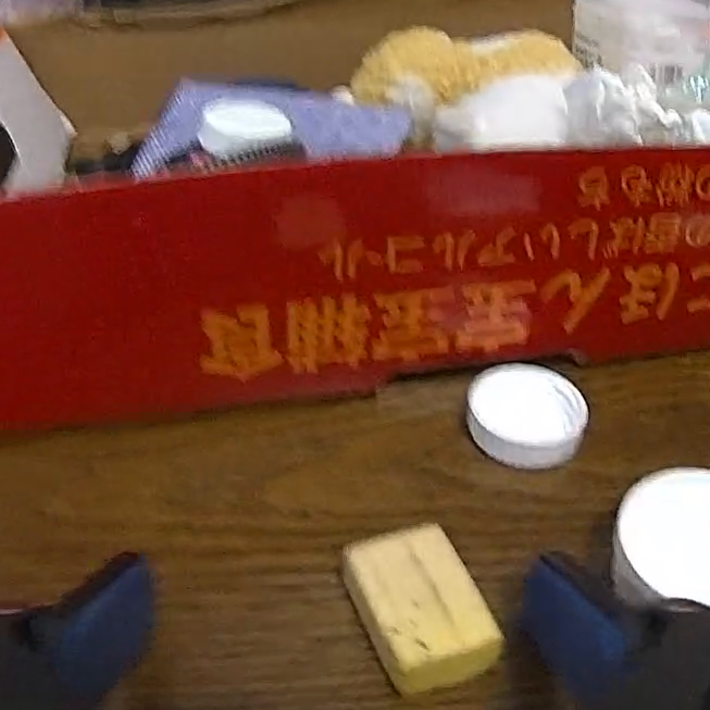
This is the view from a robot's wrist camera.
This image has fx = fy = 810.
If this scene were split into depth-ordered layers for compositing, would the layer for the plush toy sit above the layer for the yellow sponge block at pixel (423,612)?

no

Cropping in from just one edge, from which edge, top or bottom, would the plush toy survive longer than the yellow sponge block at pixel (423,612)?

bottom

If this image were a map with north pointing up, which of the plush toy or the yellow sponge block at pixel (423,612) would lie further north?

the plush toy

